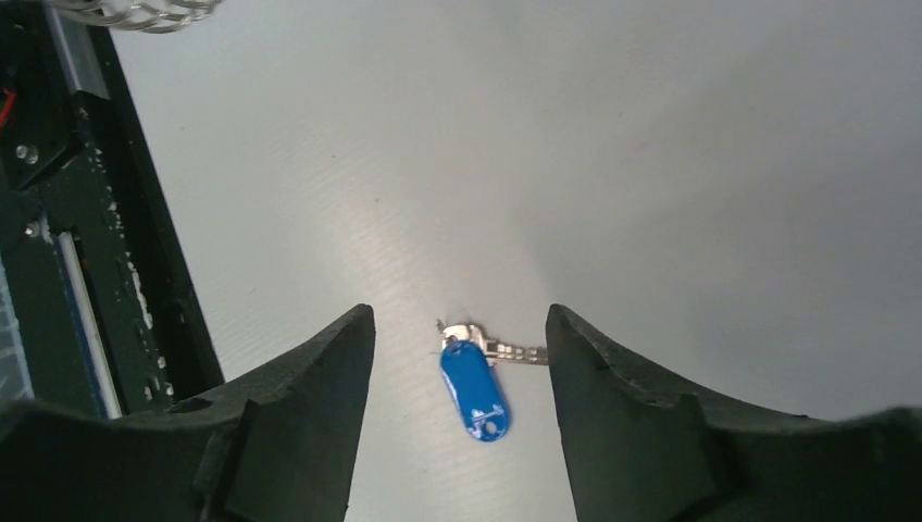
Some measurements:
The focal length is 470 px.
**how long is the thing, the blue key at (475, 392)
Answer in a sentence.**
The longest visible dimension of the blue key at (475, 392) is 49 millimeters.

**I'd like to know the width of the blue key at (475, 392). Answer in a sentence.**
The blue key at (475, 392) is approximately 22 millimeters in width.

